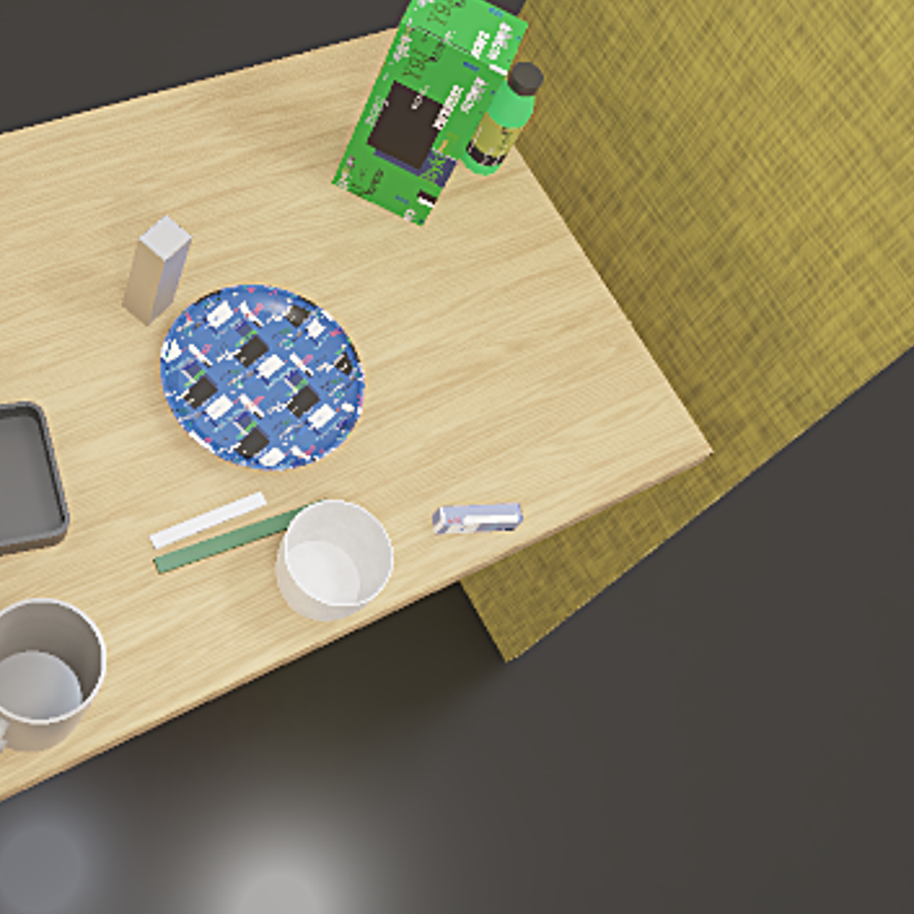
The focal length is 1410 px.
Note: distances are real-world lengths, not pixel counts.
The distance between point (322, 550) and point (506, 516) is 16 cm.
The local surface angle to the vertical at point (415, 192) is 0°.
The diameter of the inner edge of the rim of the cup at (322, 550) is 8 cm.
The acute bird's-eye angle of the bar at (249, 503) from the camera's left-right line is 31°.
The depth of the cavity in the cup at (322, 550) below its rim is 6 cm.
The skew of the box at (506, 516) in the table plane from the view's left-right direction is 11°.
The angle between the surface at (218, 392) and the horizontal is 0°.
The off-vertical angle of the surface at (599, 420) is 90°.
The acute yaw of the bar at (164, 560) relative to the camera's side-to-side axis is 28°.
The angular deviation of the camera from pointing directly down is 32°.
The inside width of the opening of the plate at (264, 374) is 17 cm.
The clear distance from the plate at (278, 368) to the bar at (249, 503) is 2 cm.
